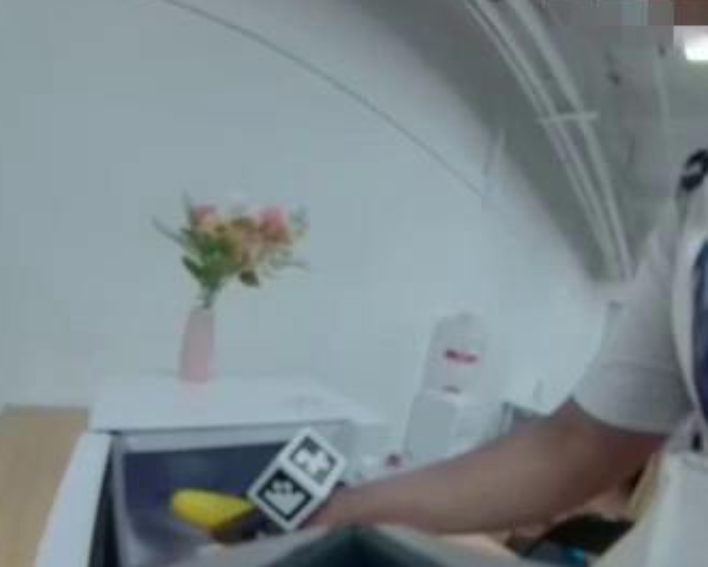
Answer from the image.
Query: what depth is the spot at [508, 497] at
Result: 24.6 cm
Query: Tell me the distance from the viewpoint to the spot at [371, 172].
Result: 155.4 cm
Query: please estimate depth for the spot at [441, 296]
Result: 199.7 cm
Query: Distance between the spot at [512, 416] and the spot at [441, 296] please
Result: 186.7 cm
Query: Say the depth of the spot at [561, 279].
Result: 356.9 cm
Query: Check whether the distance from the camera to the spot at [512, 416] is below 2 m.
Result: nope
